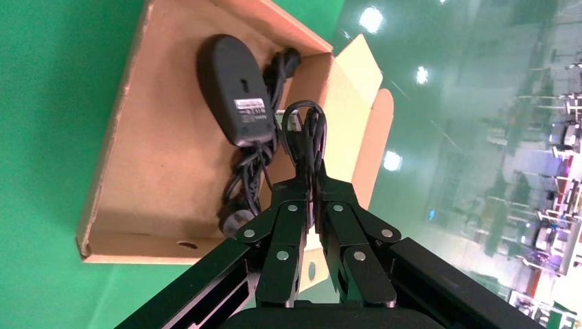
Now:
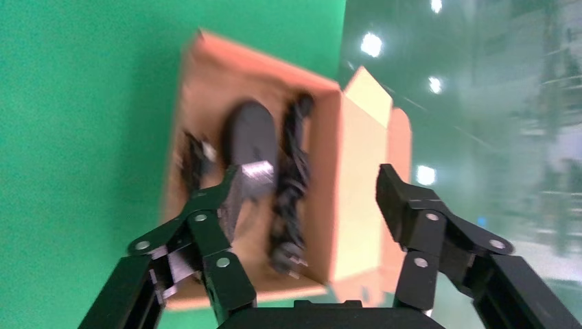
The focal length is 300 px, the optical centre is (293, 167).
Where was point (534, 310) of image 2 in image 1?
on the gripper
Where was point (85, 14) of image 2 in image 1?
out of view
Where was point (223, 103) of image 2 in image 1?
[198, 35]
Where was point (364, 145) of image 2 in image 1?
[342, 119]
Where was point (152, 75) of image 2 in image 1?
out of view
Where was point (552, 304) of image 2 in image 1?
on the gripper
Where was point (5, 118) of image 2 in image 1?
out of view
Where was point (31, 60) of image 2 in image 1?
out of view
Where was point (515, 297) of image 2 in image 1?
on the gripper
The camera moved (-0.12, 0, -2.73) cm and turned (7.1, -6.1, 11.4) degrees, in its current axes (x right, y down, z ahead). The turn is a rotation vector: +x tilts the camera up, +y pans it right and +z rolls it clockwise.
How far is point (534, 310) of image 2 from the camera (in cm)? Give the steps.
Same point in image 1: it moves with the camera, so can't triangulate
Estimated depth ~ 7.3 cm
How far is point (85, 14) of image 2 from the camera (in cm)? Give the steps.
Same point in image 1: out of view, so can't triangulate
Estimated depth ~ 25.4 cm
